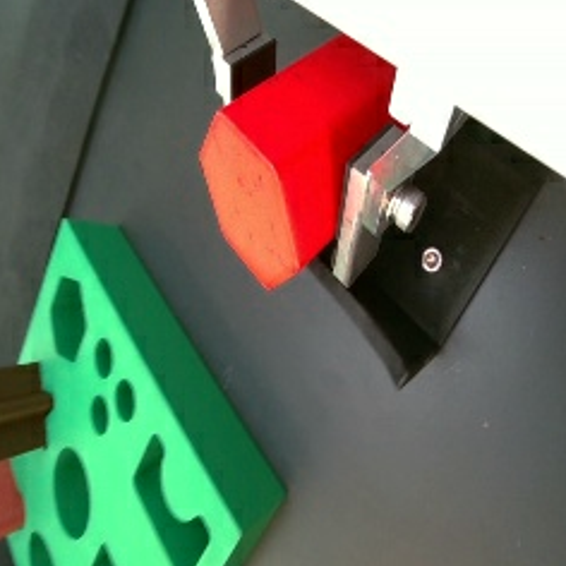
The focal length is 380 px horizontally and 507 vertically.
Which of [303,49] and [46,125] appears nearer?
[303,49]

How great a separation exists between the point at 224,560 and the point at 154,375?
0.09 metres

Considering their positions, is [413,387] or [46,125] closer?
[413,387]

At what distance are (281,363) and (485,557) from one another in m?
0.13

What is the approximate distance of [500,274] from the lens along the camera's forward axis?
18.4 centimetres

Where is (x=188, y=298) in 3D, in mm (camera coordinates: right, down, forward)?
(-74, 9, 291)

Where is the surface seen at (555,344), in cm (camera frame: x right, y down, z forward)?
(12.4, 2.1, 17.3)

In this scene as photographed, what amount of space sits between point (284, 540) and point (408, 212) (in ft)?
0.66

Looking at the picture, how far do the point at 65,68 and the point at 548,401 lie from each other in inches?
15.70

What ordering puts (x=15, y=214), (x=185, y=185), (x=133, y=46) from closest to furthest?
(x=185, y=185)
(x=133, y=46)
(x=15, y=214)

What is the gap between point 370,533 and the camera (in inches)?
8.50

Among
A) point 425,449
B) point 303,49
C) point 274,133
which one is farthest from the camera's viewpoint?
point 303,49

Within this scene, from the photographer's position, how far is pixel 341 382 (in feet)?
0.74

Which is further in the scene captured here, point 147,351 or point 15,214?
point 15,214

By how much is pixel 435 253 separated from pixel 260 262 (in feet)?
0.32

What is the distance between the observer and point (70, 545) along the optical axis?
0.29 meters

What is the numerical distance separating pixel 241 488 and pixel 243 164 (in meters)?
0.16

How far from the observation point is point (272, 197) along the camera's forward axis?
117mm

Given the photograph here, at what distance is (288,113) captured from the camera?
122 mm

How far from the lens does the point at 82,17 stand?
12.53 inches

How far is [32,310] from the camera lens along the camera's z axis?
402 mm

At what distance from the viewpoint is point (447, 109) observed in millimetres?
92

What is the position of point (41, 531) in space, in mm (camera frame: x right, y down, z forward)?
(-204, 157, 310)
